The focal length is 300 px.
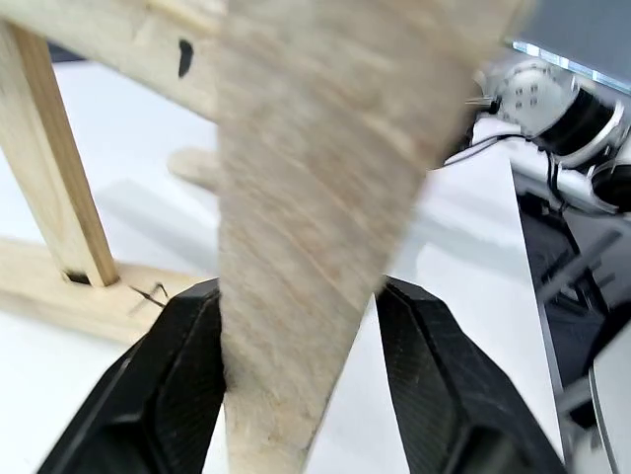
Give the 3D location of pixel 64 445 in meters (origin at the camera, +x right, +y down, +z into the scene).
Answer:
(-0.049, 0.037, 0.058)

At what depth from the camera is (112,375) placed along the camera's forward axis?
6.1 cm

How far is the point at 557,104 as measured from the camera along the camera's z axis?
0.281m

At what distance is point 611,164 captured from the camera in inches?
11.92

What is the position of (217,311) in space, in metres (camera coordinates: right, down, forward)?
(-0.021, 0.012, 0.065)

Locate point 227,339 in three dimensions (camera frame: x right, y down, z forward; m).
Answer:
(-0.021, 0.019, 0.071)

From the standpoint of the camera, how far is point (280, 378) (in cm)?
7.4

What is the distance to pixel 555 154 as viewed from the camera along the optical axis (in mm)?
315

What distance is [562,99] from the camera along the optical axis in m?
0.278

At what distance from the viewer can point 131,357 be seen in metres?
0.061

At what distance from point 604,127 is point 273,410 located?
0.389m

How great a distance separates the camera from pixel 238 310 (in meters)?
0.068

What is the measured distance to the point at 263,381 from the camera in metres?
0.076
